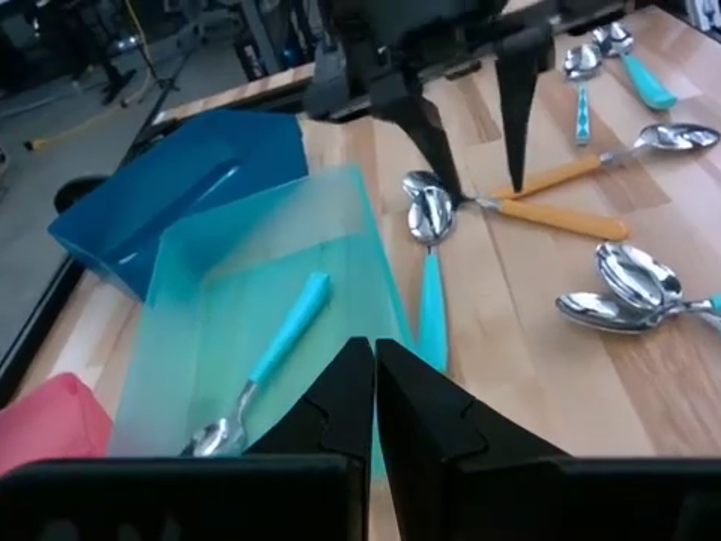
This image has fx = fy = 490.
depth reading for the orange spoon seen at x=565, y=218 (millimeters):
390
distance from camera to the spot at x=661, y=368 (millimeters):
289
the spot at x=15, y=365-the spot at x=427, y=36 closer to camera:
spot at x=427, y=36
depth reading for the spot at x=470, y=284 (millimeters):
375
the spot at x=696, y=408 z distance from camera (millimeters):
268
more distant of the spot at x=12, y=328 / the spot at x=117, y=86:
spot at x=117, y=86
